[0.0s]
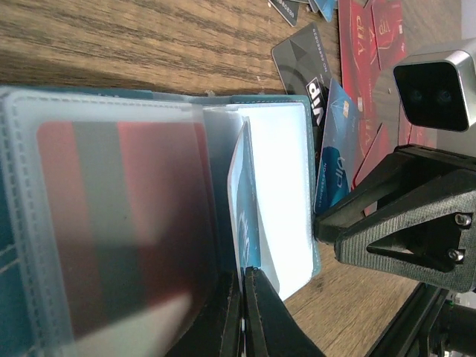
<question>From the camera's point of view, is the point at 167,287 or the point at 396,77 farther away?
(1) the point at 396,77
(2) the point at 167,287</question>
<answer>(1)</answer>
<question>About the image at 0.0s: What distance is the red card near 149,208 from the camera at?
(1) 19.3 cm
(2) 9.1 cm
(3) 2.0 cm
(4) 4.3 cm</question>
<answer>(2)</answer>
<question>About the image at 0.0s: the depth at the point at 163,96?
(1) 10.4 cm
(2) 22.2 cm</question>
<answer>(1)</answer>
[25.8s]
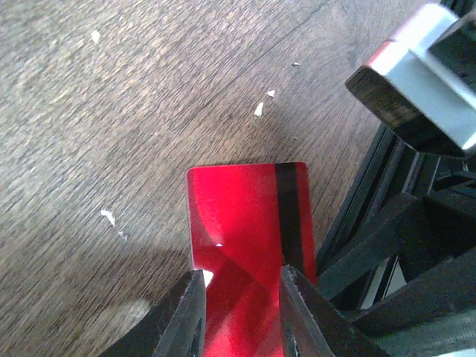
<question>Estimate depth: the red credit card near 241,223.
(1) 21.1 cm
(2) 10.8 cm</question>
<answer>(2)</answer>
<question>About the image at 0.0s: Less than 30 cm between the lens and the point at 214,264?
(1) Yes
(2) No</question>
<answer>(1)</answer>
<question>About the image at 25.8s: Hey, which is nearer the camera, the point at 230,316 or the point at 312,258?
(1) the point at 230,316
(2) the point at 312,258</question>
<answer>(1)</answer>
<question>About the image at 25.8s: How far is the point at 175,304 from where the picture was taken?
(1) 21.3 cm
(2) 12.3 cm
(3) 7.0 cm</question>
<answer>(3)</answer>
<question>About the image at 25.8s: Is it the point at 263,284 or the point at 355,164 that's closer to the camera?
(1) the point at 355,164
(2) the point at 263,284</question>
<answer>(2)</answer>
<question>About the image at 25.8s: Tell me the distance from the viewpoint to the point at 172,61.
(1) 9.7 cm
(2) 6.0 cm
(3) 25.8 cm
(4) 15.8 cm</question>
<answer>(1)</answer>
